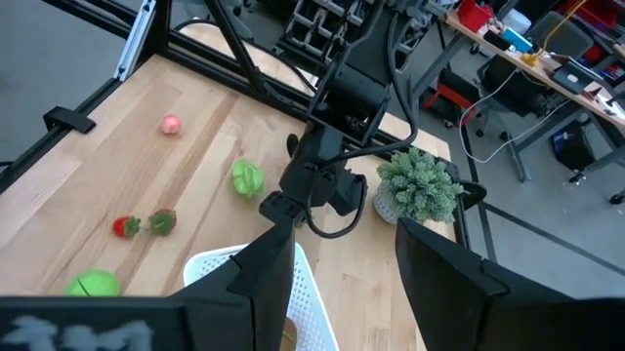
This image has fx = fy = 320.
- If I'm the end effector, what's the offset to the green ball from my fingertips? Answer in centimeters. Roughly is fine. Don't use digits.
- left: twenty-five centimetres, then down: seventeen centimetres, then forward: eighteen centimetres
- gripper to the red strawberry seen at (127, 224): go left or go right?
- left
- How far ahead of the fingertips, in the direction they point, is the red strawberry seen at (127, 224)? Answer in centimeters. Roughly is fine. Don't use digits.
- twenty-six centimetres
